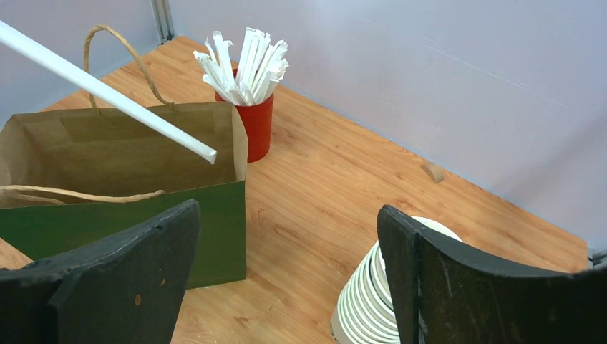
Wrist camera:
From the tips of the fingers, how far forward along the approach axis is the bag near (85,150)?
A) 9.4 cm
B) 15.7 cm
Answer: B) 15.7 cm
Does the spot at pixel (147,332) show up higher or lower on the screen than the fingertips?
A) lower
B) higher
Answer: A) lower
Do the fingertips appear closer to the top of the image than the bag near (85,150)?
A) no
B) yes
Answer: A) no
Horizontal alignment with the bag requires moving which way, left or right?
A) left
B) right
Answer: A) left
